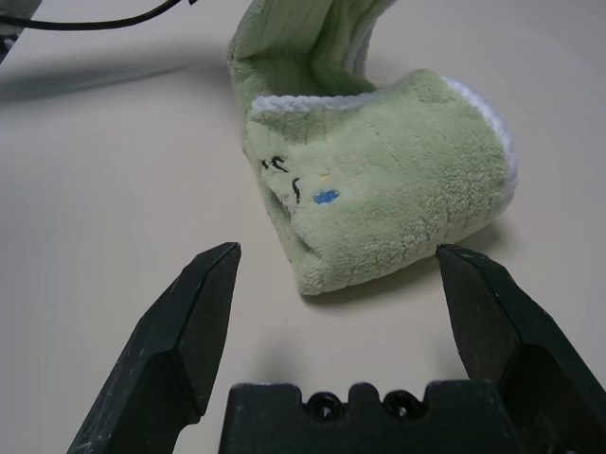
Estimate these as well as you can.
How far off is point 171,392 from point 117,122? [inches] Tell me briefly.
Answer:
Straight line: 9.4 inches.
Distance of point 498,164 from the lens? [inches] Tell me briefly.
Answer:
6.5 inches.
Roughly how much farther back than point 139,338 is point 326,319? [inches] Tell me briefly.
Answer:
Looks like 3.6 inches.
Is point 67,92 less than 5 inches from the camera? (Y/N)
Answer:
N
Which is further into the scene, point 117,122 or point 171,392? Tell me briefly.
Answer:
It's point 117,122.
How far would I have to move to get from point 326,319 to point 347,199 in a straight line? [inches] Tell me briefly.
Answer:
Just about 2.2 inches.
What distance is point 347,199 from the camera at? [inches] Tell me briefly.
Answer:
Maybe 6.6 inches.
